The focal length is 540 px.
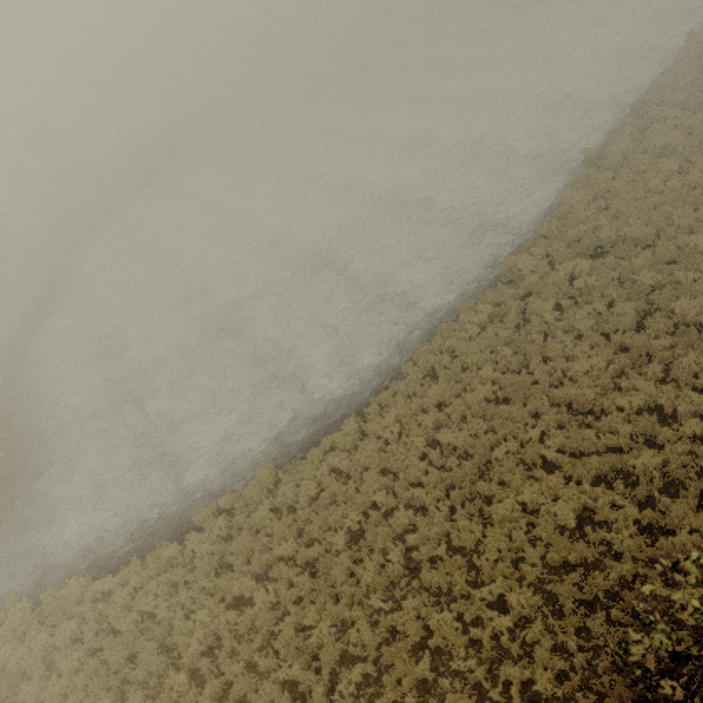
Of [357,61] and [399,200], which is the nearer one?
[399,200]

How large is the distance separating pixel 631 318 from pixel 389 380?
268 inches

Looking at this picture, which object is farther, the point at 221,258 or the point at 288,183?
the point at 288,183

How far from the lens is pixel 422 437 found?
14284 mm

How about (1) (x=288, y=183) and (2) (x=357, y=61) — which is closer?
(1) (x=288, y=183)

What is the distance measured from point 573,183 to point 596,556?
15521 millimetres

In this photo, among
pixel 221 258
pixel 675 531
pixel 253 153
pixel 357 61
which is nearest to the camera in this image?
pixel 675 531

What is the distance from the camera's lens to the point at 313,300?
22.7 meters

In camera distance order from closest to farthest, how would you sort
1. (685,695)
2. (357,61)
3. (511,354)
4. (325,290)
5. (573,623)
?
1. (685,695)
2. (573,623)
3. (511,354)
4. (325,290)
5. (357,61)

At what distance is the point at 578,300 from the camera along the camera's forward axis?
53.4 ft

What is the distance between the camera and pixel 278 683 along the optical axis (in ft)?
36.1

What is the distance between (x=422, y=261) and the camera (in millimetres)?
21994

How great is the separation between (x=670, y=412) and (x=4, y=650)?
1777 centimetres

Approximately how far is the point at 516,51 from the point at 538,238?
83.7 feet

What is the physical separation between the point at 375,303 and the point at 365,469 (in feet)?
26.7

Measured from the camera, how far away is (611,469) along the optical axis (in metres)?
12.3

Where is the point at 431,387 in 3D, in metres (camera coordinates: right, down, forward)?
(2.28, 1.06, 15.92)

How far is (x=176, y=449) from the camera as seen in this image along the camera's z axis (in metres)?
18.3
